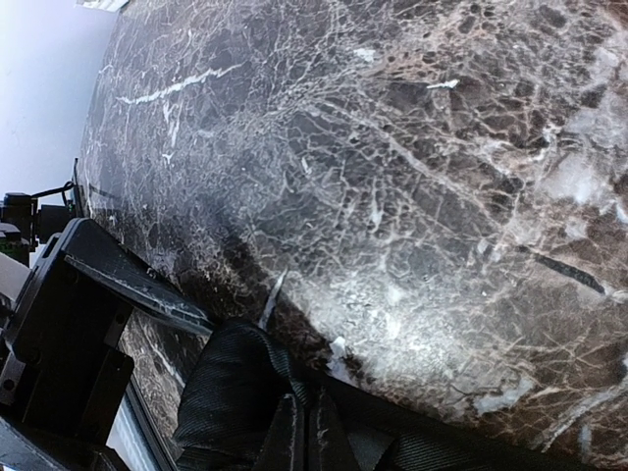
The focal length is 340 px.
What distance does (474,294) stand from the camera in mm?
68

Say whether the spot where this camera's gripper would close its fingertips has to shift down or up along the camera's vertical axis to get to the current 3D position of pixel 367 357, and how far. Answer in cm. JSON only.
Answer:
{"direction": "up", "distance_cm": 1.8}

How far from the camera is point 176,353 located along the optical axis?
174mm

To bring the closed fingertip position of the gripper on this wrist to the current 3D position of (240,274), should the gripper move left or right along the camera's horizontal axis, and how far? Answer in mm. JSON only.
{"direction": "left", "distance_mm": 25}

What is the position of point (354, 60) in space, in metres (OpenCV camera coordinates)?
(0.016, -0.055, 0.094)

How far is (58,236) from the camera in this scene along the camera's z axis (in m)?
0.134

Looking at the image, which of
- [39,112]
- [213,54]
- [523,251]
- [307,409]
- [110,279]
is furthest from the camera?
[39,112]

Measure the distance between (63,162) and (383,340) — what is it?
0.736m

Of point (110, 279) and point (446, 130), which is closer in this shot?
point (446, 130)

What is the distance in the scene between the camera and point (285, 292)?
0.366 feet

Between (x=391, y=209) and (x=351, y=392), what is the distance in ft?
0.173

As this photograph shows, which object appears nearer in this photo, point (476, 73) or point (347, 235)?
point (476, 73)

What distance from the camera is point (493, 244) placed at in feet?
0.216

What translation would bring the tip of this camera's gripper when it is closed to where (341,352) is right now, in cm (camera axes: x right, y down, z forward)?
(1.1, -1.8, 0.0)

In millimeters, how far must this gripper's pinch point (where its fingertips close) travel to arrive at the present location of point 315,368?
13

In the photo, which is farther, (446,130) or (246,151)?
(246,151)

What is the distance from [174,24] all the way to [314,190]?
0.215 m

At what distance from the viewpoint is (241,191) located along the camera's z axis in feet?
0.431

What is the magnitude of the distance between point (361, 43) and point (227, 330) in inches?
3.95

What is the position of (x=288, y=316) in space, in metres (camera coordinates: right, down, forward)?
(-0.005, 0.027, 0.110)

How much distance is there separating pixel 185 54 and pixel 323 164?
152 millimetres

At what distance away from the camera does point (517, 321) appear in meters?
0.061

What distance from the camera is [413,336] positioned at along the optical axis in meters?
0.078

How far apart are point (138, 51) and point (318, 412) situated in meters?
0.355

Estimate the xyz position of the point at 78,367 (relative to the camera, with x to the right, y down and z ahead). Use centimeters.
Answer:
(-10.5, 6.1, 12.4)

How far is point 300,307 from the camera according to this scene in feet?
0.348

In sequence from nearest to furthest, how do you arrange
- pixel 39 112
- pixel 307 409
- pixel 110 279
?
pixel 307 409, pixel 110 279, pixel 39 112
